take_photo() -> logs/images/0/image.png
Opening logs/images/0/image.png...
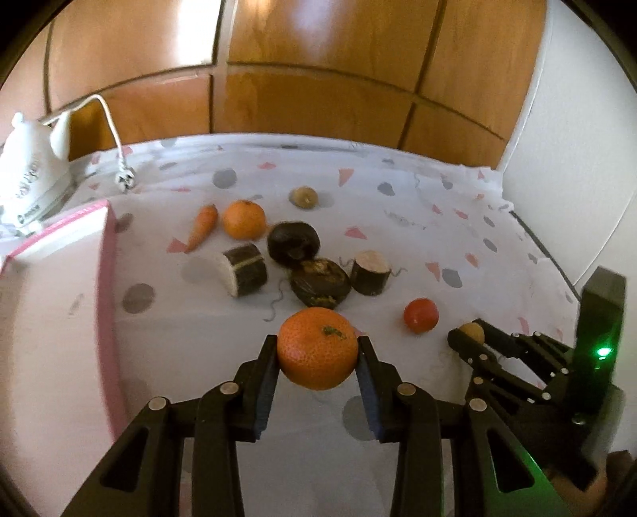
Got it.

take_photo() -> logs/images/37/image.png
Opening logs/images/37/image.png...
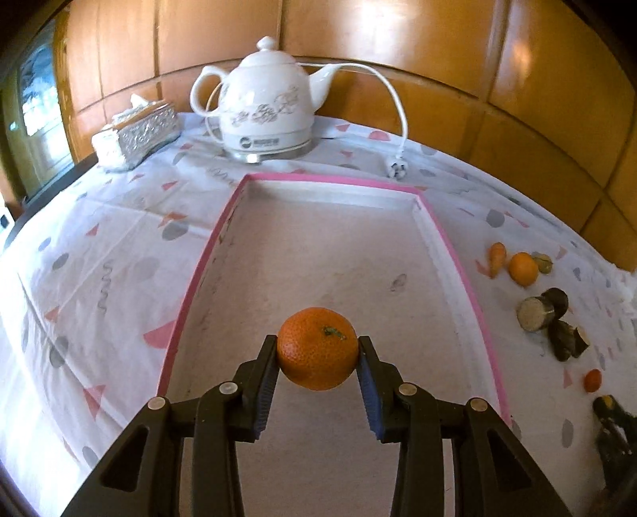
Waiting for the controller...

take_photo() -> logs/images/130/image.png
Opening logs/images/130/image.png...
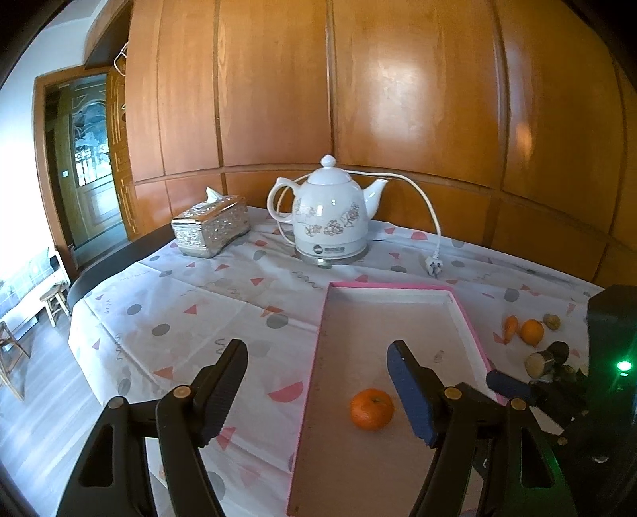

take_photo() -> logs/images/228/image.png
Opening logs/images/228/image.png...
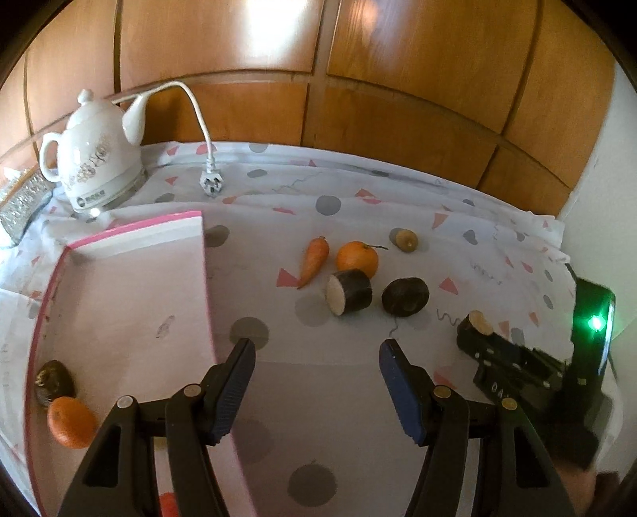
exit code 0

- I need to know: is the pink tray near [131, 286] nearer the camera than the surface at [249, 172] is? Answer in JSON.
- {"value": true}
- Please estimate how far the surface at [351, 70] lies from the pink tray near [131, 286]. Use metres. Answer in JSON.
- {"value_m": 0.416}
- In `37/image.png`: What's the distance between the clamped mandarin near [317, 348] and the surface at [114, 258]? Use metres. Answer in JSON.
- {"value_m": 0.230}
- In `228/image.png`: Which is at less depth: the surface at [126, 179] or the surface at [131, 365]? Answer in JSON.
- {"value": "surface at [131, 365]"}
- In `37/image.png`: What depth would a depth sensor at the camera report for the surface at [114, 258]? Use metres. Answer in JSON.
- {"value_m": 0.184}
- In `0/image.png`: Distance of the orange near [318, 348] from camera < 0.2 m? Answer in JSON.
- {"value": true}
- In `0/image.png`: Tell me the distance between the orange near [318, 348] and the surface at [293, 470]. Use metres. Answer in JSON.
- {"value_m": 0.080}
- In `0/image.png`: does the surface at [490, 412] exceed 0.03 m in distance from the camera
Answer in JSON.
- {"value": true}
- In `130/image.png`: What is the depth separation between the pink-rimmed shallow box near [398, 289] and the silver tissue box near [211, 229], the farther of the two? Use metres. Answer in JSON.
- {"value_m": 0.155}
